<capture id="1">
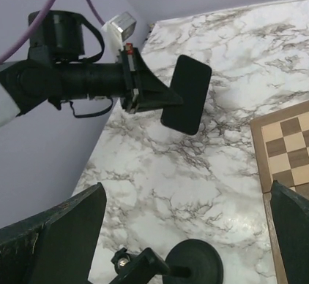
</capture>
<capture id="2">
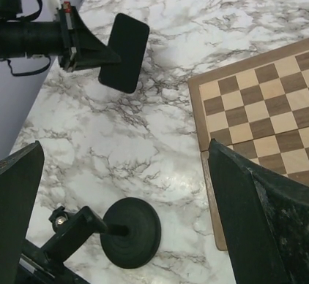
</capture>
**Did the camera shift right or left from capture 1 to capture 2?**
right

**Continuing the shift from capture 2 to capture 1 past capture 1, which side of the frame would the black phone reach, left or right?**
right

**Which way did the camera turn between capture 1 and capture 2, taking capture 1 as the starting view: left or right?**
right

